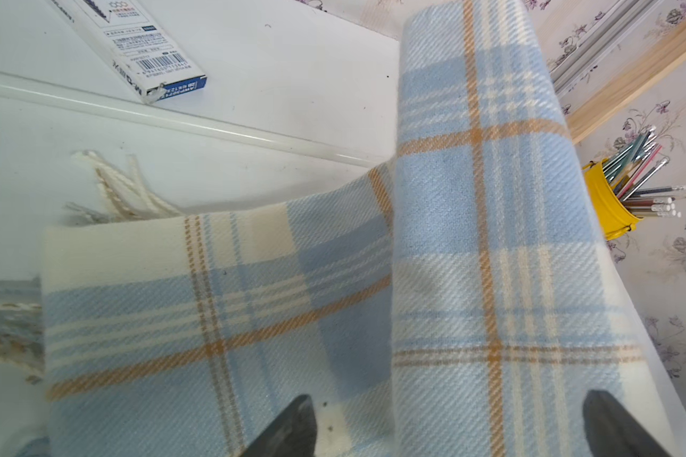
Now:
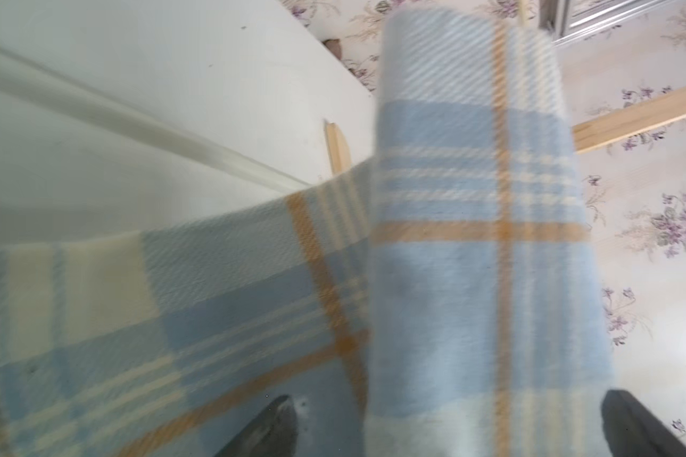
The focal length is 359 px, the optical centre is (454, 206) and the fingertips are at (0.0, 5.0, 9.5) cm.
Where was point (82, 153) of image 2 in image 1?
[294, 171]
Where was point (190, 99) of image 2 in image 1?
[354, 134]
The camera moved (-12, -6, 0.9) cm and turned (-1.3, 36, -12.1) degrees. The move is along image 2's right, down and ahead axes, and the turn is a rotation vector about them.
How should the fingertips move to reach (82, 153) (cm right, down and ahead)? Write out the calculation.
Same point in image 1: (294, 171)
Lens distortion: small
With the camera's turn undone = (294, 171) rotated by (1.3, -36, 12.1) degrees = (-139, 34)
Parallax in x = -139 - 82 = -221 px
Pixels from centre = -139 - 454 = -593 px
Depth = (focal length × move right - pixels from centre × move ahead) / parallax = (359 × (-12) - (-593) × 0.9) / (-221) = (-4308 - (-533.7)) / (-221) = -3774.3 / (-221) = 17.1 cm
Right of the camera = (x - centre x) × depth / focal length = (82 - 454) × 17.1 / 359 = -17.7 cm
Down from the camera = (y - centre y) × depth / focal length = (153 - 206) × 17.1 / 359 = -2.5 cm
Offset = (right, down, depth) - fingertips = (-17.7, -2.5, 17.1) - (0.0, 5.0, 9.5) = (-17.7, -7.5, 7.6) cm
Between the fingers? no
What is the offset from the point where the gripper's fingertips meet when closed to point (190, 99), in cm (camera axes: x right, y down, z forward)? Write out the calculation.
Same point in image 1: (354, 134)
Lens distortion: small
With the camera's turn undone = (354, 134) rotated by (1.3, -36, 12.1) degrees = (38, 23)
Parallax in x = 38 - 190 = -152 px
Pixels from centre = 38 - 454 = -416 px
Depth = (focal length × move right - pixels from centre × move ahead) / parallax = (359 × (-12) - (-416) × 0.9) / (-152) = (-4308 - (-374.4)) / (-152) = -3933.6 / (-152) = 25.9 cm
Right of the camera ≈ -19.1 cm
Down from the camera ≈ -7.2 cm
Offset = (right, down, depth) - fingertips = (-19.1, -7.2, 25.9) - (0.0, 5.0, 9.5) = (-19.1, -12.2, 16.4) cm
Between the fingers? no
